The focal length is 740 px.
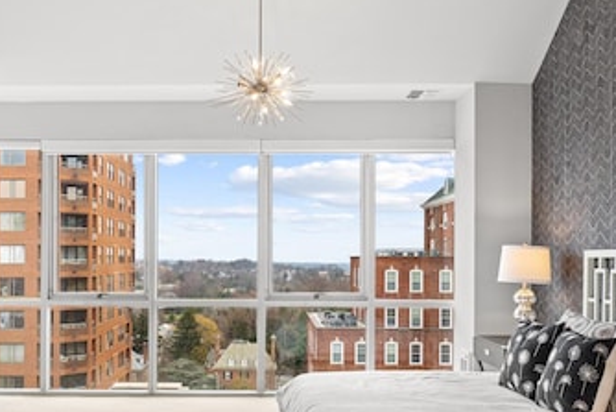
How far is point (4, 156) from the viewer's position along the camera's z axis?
628 centimetres

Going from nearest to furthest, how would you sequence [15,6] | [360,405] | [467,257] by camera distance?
[360,405]
[15,6]
[467,257]

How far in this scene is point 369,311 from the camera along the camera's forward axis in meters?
6.38

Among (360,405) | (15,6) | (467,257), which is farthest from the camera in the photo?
(467,257)

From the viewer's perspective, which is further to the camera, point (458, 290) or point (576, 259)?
point (458, 290)

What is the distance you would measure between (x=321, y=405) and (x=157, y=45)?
3093mm

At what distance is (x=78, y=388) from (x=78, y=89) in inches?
100

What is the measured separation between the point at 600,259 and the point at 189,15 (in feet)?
10.3

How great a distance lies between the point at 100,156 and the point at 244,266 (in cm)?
157

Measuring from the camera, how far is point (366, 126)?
6333mm

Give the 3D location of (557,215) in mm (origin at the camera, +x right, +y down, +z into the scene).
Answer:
(1769, 74, 5359)

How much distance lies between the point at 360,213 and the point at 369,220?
0.10m

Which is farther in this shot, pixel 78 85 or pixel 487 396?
pixel 78 85

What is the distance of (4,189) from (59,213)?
1.72ft

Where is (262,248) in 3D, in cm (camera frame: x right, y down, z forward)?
(-39, 37, 634)

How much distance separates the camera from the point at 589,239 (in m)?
4.85

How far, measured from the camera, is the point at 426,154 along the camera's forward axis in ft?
21.1

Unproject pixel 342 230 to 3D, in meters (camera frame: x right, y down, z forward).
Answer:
(0.29, 0.21, 6.41)

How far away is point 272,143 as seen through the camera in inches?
247

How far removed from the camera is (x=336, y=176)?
21.0 feet

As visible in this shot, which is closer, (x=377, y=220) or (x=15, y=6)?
(x=15, y=6)

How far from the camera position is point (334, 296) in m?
6.38

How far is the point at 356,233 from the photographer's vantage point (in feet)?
21.0
